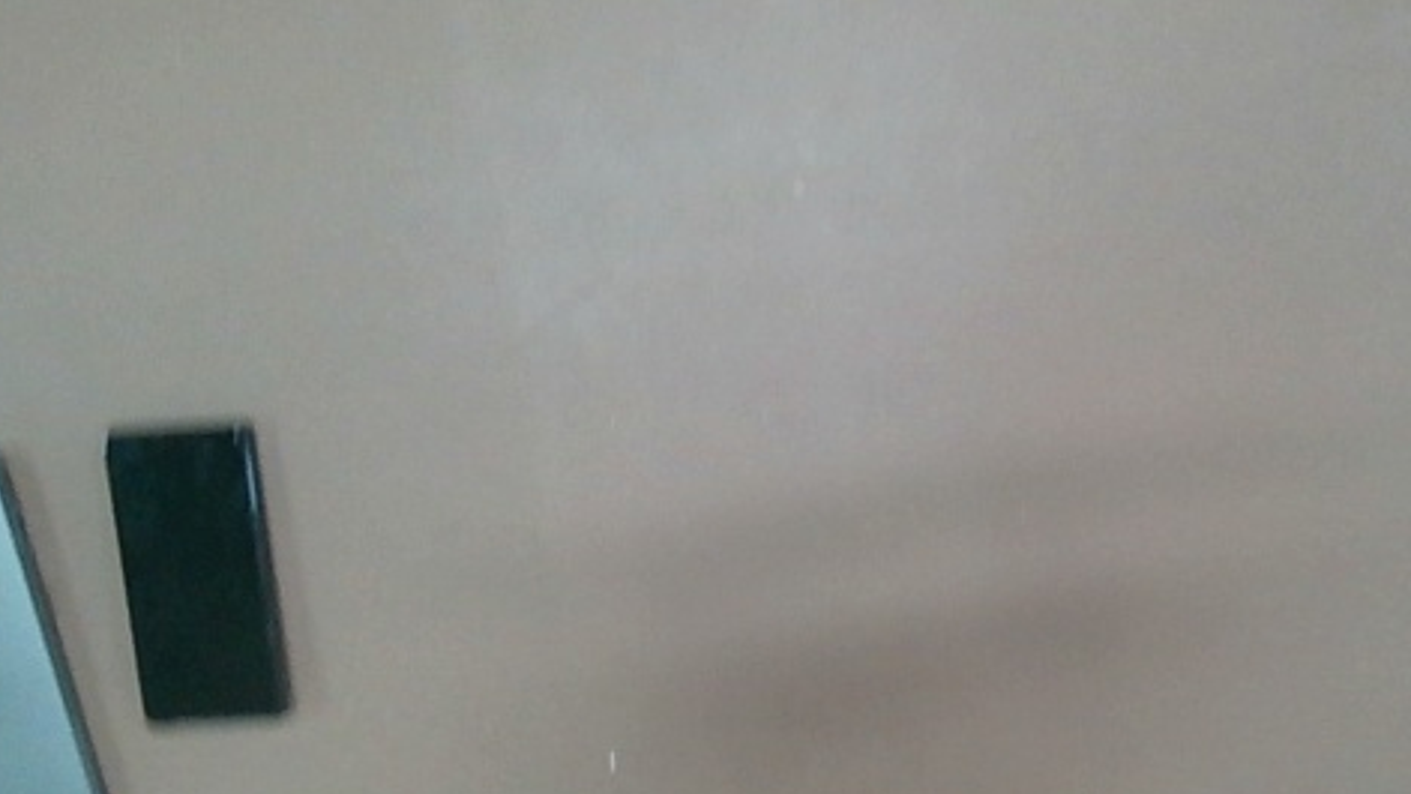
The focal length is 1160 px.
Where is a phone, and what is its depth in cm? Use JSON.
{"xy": [190, 513], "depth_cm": 58.9}
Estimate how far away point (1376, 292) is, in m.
0.60
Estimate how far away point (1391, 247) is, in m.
0.60
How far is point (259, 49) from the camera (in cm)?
55.9
